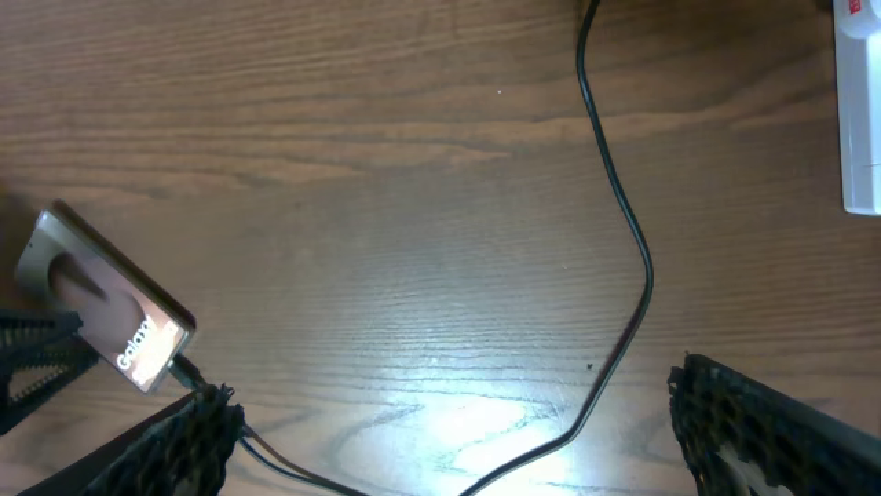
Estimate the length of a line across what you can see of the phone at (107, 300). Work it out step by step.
Physical size ≈ 16.0 cm
Opposite edges: (32, 236), (173, 357)
Size in pixels = √((173 − 32)² + (357 − 236)²) = 186 px
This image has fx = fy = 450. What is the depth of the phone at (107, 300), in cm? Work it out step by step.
Depth = focal length × physical size ÷ size in pixels = 450 × 16.0 ÷ 186 = 38.7 cm
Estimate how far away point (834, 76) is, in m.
0.27
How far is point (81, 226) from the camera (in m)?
0.37
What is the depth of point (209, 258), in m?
0.35
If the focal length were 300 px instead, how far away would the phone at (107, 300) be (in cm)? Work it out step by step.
Depth = focal length × physical size ÷ size in pixels = 300 × 16.0 ÷ 186 = 25.8 cm
